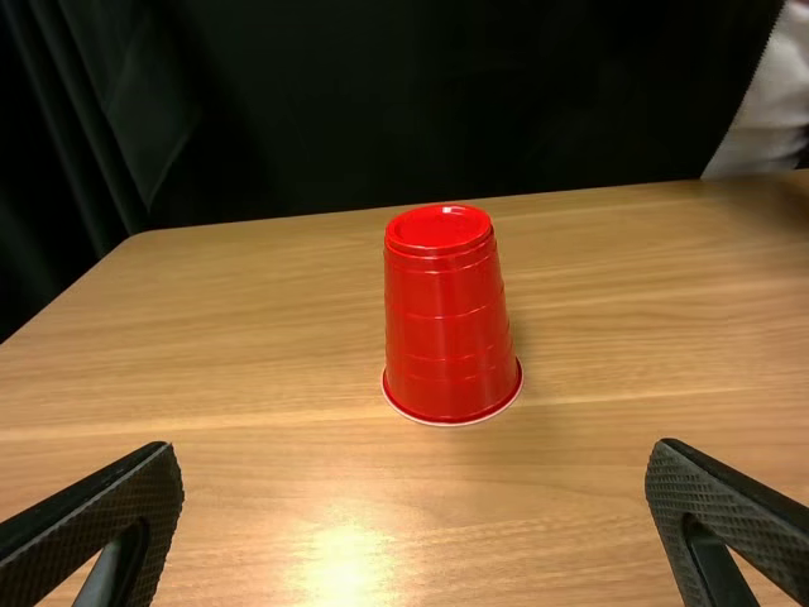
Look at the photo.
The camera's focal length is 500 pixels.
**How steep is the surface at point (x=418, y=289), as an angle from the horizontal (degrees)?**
81°

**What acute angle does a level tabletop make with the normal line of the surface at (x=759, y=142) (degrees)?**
1°

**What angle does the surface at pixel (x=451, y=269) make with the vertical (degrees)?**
12°

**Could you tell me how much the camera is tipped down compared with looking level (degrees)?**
33°

